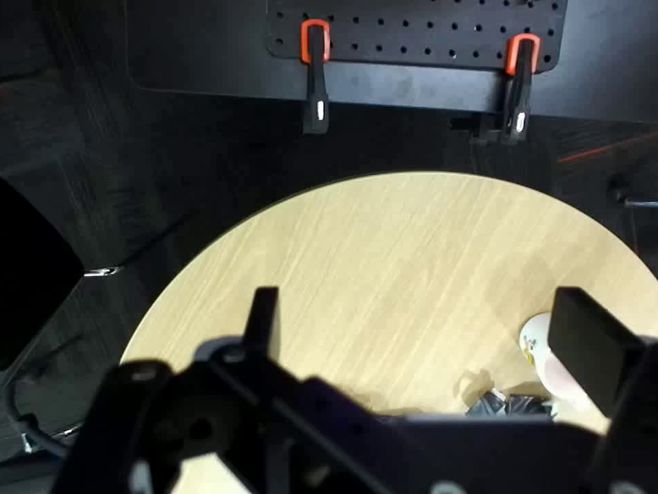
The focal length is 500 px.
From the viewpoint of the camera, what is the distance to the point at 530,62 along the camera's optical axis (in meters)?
0.526

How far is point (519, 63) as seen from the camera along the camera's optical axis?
1.730 feet

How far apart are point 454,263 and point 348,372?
216 millimetres

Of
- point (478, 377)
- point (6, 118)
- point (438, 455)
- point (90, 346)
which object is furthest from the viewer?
point (90, 346)

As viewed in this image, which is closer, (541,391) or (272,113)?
(541,391)

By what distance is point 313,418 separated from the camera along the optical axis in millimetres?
87

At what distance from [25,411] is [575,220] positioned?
159.5 cm

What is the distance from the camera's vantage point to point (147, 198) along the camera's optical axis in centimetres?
137.0

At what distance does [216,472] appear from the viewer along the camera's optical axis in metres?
0.750

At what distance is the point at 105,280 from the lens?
4.663 feet

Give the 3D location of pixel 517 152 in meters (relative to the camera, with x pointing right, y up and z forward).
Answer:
(0.522, 0.262, 1.409)

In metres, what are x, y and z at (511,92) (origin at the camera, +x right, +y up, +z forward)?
(0.191, 0.162, 0.530)

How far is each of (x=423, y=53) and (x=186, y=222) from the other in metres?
0.995

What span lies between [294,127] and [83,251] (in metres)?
0.681

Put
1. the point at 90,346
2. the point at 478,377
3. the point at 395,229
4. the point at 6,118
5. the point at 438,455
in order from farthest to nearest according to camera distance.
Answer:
the point at 90,346, the point at 6,118, the point at 478,377, the point at 395,229, the point at 438,455

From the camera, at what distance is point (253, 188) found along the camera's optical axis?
4.535 feet

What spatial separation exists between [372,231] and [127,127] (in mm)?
929

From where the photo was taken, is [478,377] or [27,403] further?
[27,403]

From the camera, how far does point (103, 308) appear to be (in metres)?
1.443

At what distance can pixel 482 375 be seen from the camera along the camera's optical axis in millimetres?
738

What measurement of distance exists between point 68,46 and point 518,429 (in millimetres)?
1462

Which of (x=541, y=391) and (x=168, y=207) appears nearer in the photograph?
(x=541, y=391)

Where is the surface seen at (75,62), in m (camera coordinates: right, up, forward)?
(-0.648, 0.470, 1.272)
